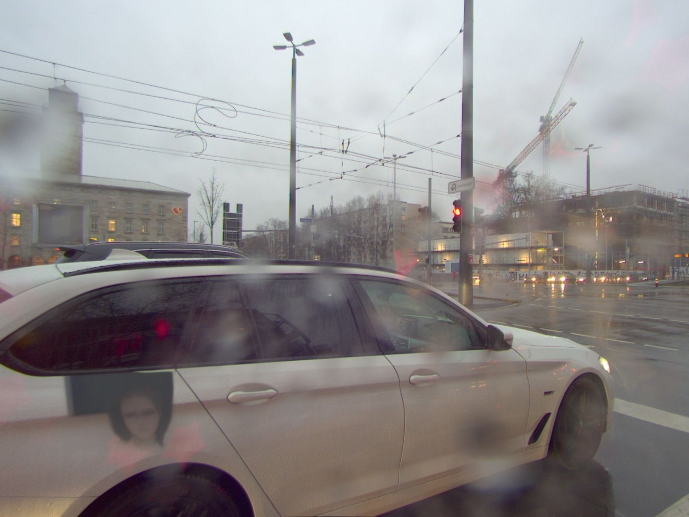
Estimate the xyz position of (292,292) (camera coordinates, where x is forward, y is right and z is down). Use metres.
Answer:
(2.24, -0.28, 0.17)

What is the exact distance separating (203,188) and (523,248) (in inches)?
2641

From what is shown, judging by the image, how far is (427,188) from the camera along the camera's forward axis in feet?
51.3

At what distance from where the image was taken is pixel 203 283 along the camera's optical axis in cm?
203

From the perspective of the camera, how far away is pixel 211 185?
22027 mm

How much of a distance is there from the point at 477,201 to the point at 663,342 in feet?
24.7

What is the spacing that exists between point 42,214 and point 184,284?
54.1m

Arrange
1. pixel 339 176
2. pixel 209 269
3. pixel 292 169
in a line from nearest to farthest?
pixel 209 269, pixel 339 176, pixel 292 169

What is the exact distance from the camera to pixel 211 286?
2.03 m

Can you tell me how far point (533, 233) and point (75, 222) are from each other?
70056mm

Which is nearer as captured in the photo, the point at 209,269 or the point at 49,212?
the point at 209,269

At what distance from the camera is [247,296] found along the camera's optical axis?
7.07ft

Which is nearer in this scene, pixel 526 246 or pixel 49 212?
pixel 49 212

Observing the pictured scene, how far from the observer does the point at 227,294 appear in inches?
80.8

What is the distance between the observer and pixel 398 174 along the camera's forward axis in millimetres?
15230

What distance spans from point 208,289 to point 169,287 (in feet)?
0.61

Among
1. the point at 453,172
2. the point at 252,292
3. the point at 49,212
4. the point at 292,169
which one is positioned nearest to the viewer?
the point at 252,292

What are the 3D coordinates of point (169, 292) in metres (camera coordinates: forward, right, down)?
(2.00, -0.83, 0.15)

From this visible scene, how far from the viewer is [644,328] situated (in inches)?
380

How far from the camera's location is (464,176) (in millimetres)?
14658

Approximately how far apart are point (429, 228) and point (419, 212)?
0.66 meters

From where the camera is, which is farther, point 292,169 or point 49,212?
point 49,212

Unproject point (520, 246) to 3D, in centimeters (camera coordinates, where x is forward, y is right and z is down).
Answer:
(7666, 3153, -203)
